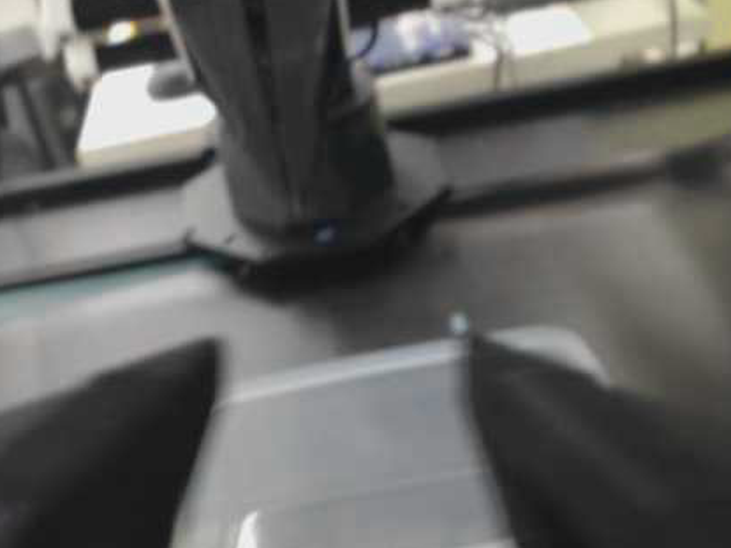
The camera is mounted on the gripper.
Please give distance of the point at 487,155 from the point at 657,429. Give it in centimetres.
Going straight from the point at 487,155 to the point at 657,429 covers 75.7 centimetres.
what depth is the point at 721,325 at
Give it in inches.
The point at 721,325 sits 25.0 inches from the camera.
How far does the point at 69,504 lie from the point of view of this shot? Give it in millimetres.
Measured from the camera, the point at 69,504 is 97 millimetres away.
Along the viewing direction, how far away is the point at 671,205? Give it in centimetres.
The range from the camera to the point at 671,205 is 74.3 centimetres.
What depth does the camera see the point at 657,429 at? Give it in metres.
The distance between the lens and the point at 657,429 is 0.106 metres.
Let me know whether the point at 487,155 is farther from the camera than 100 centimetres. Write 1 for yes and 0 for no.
0
